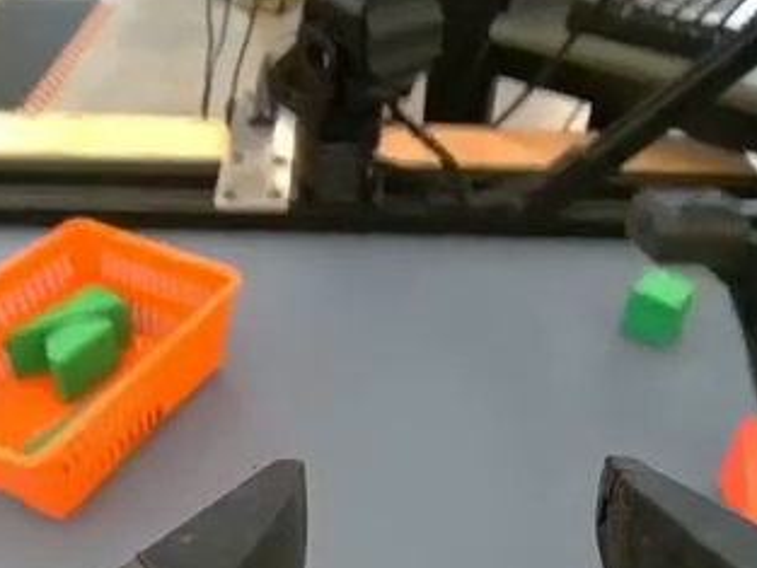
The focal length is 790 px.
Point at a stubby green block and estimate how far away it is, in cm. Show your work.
Location: (659, 300)
Edge pixels: (627, 297), (685, 316)
Apparent size = √((685 - 627)² + (316 - 297)²) = 61 px
Real size ≈ 3.4 cm
Distance = focal length × real size / apparent size = 790 × 3.4 / 61 = 44.0 cm
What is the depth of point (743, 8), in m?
0.664
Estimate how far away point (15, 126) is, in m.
0.631
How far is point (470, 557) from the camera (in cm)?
35.1
